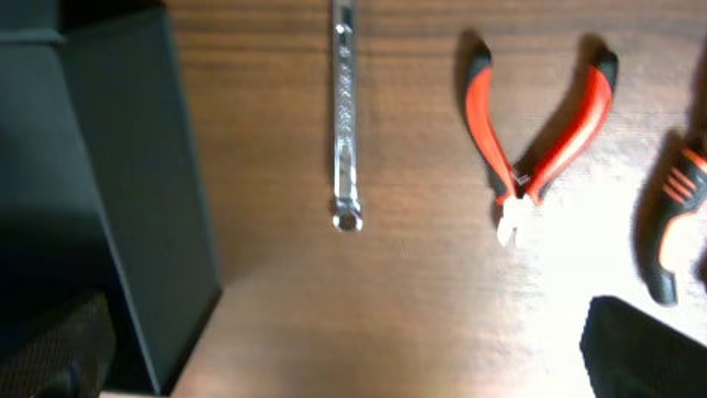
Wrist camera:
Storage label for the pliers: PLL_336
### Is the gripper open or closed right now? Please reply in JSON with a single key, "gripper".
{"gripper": "open"}

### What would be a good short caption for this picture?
Hand tools on a wooden table

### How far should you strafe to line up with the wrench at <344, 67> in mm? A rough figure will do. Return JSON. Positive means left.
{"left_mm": 2}

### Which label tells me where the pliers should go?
The pliers should go to the spot labelled PLL_336.

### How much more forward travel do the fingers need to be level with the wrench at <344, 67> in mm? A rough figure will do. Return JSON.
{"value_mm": 163}

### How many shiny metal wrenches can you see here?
Just one wrench

